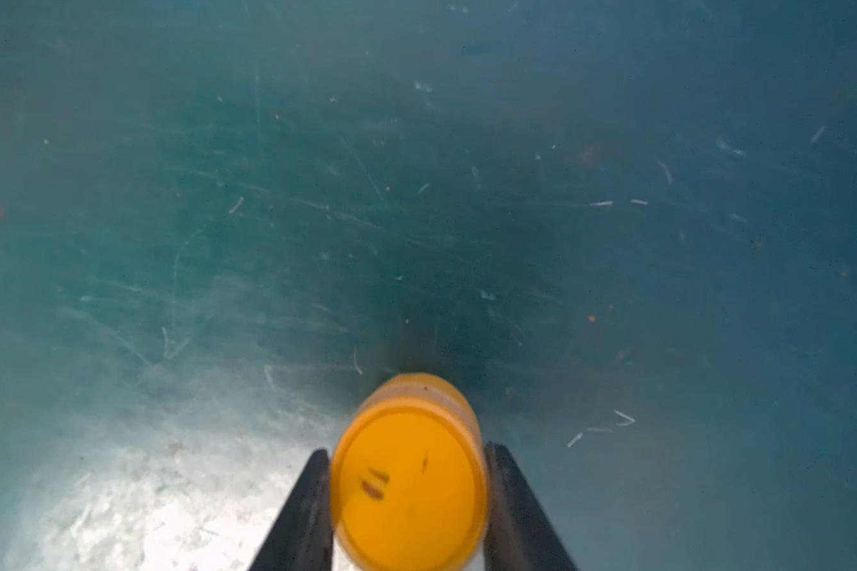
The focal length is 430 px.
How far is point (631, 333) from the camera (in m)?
0.124
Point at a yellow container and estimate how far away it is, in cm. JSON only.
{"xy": [409, 485], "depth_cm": 7.8}
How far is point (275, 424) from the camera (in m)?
0.121
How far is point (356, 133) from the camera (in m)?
0.121
